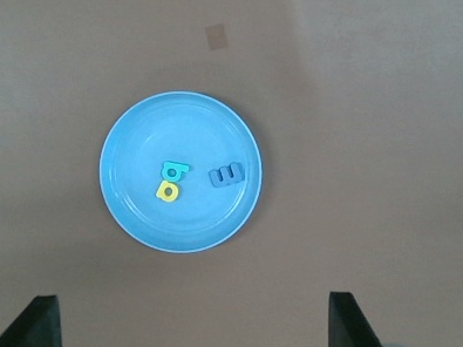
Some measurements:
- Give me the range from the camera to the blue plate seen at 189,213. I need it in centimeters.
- roughly 57.3 cm
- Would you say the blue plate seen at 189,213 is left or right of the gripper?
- left
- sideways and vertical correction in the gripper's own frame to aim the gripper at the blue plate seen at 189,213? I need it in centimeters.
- left: 3.6 cm, then down: 7.8 cm
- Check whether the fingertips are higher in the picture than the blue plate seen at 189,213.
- no
